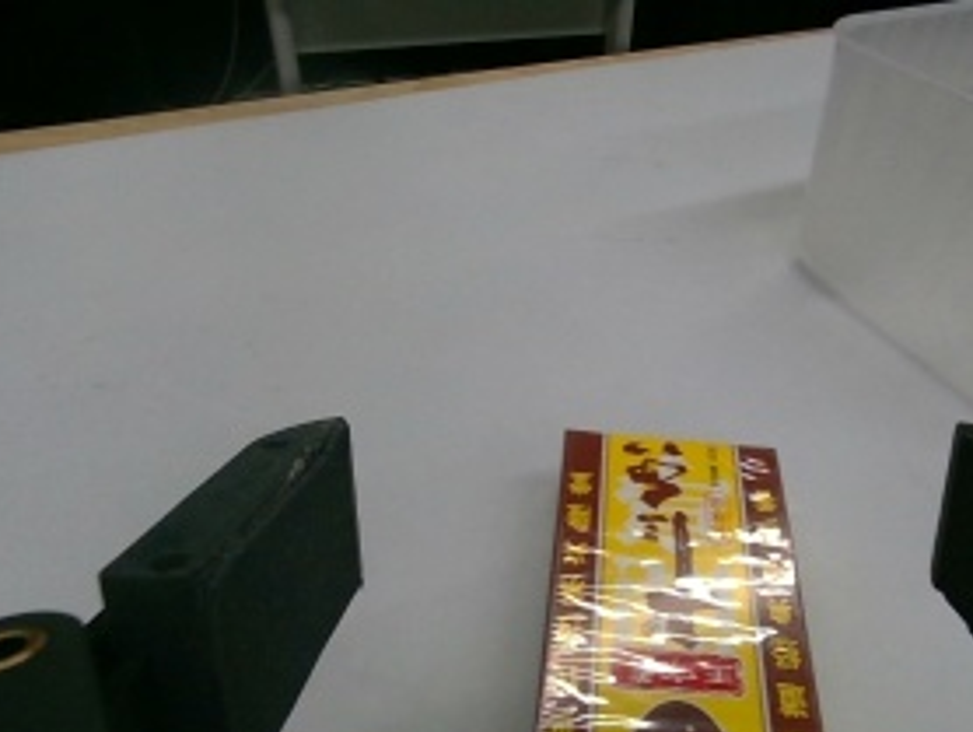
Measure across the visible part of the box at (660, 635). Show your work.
Physical span: about 5.9 cm
Opposite edges: (547, 635), (806, 635)
Span in pixels = 806 - 547 = 259 px
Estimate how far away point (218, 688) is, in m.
0.066
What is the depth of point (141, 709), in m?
0.066
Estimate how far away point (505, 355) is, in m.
0.269
